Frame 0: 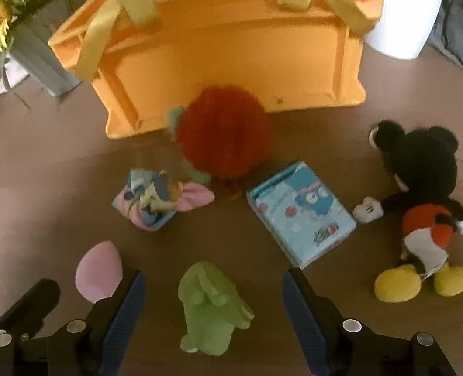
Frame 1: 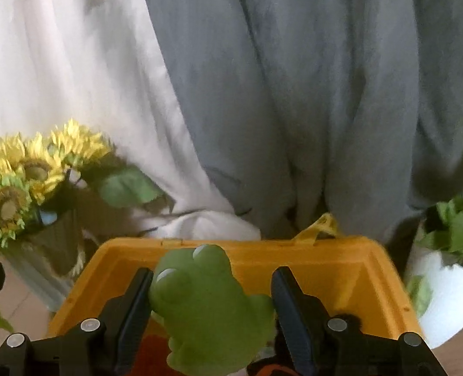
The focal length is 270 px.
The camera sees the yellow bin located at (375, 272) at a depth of 21.9 cm.
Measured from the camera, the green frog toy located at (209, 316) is 9.3 cm away.
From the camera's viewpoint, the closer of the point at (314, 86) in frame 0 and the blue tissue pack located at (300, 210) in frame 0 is the blue tissue pack located at (300, 210) in frame 0.
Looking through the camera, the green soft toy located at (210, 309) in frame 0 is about 14.3 cm away.
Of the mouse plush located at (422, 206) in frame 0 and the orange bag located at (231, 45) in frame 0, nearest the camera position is the mouse plush.
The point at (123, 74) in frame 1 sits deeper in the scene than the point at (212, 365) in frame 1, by 22.0 cm.
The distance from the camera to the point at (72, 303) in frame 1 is 18.5 cm.
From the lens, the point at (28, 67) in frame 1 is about 29.9 cm away.
